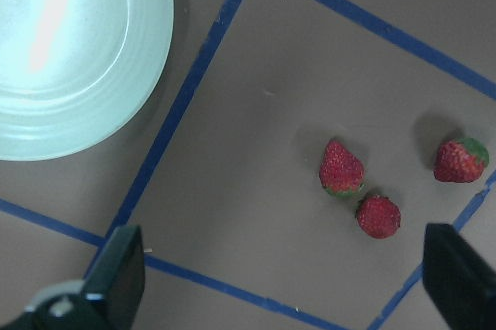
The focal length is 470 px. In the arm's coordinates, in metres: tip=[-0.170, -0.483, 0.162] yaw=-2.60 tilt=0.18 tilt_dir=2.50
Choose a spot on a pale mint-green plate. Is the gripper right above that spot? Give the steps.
Pale mint-green plate: pixel (47, 1)
Spot straight below the gripper: (252, 86)
Offset right in the image ≈ -0.122 m
Offset up in the image ≈ 0.061 m
Image right, in the arm's axes = (cos(yaw), sin(yaw)) = (cos(-2.60), sin(-2.60)) = (-0.857, -0.516)
Image up, in the arm's axes = (-sin(yaw), cos(yaw)) = (0.516, -0.857)
Move = offset right × image right + offset up × image up = -0.122 × (-0.857, -0.516) + 0.061 × (0.516, -0.857) = (0.136, 0.011) m
Goal = tip + move = (-0.170, -0.483) + (0.136, 0.011) = (-0.034, -0.472) m
Length of the move = √(0.136² + 0.011²) = 0.136 m
Lined up (within 0.02 m)? 0.136 ≥ 0.02, so no
